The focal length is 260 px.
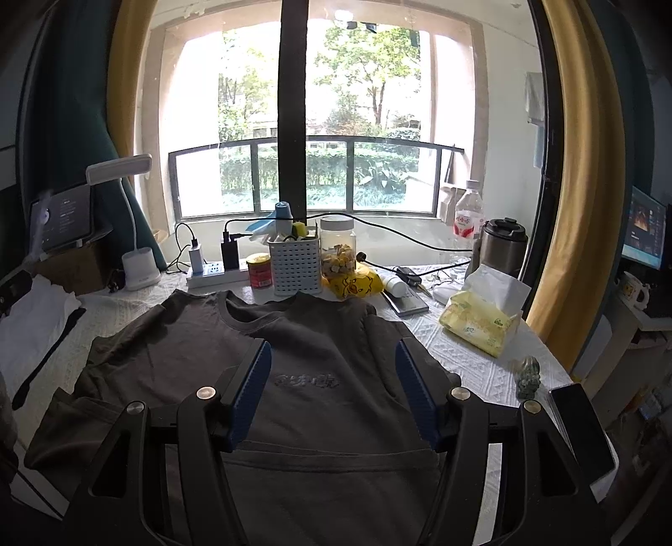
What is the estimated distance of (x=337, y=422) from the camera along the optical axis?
246 mm

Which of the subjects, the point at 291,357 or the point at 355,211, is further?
the point at 355,211

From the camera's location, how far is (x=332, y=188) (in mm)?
1999

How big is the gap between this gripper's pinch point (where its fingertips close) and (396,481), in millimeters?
171

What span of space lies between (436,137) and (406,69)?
0.768m

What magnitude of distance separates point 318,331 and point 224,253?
30.0 cm

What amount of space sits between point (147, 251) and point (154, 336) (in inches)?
11.44

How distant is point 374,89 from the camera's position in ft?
6.284

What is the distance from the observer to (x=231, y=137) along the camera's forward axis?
1.782 metres

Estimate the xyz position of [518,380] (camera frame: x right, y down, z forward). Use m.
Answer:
(0.243, 0.139, 0.255)

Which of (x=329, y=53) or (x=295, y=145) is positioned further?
(x=329, y=53)

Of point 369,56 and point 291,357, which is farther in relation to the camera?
point 369,56

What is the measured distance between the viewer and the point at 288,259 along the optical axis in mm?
472

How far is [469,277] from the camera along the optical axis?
386 millimetres

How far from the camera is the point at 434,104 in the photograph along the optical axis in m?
2.014

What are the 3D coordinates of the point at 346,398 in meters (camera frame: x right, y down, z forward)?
(0.015, 0.143, 0.274)

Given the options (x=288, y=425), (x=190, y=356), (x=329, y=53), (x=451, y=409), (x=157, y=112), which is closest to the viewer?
(x=451, y=409)

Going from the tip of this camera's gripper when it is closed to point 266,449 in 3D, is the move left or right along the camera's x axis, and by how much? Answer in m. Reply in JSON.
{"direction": "left", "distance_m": 0.070}

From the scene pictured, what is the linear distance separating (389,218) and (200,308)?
6.000 feet

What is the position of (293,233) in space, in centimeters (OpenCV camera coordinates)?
(-7.9, -8.1, 50.8)

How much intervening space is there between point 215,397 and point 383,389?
0.247m

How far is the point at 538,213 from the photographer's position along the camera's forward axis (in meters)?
0.637

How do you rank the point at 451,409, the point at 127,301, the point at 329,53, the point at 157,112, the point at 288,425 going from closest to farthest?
the point at 451,409 → the point at 288,425 → the point at 127,301 → the point at 157,112 → the point at 329,53

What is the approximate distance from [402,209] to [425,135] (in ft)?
2.822

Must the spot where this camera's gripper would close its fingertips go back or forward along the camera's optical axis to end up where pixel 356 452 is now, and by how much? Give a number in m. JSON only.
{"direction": "forward", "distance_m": 0.081}

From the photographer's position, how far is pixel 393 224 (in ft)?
6.529

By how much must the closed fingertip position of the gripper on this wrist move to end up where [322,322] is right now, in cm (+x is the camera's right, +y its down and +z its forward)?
(-1.8, 3.9, 27.4)
